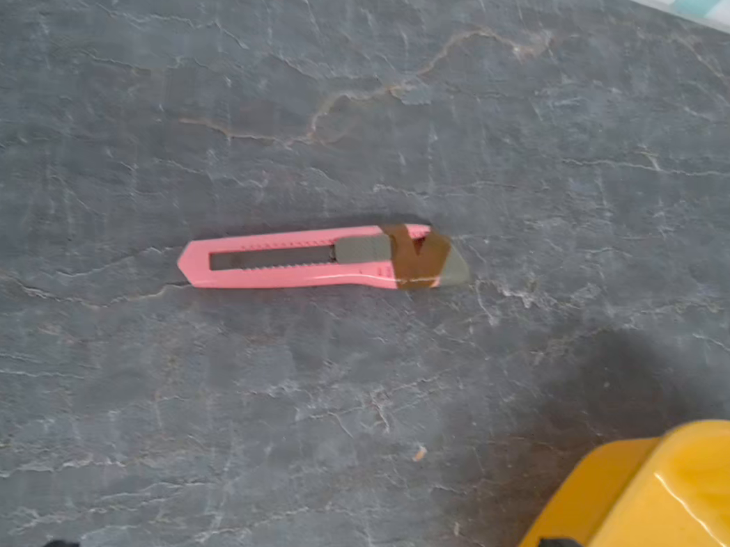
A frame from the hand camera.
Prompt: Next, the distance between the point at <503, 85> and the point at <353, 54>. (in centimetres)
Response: 10cm

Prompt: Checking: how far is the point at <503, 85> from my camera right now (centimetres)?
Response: 34cm

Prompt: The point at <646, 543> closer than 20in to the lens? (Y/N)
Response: Y

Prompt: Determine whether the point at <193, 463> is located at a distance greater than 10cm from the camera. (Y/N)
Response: Y

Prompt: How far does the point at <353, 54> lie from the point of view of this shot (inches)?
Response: 12in

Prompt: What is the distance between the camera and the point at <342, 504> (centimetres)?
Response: 23cm

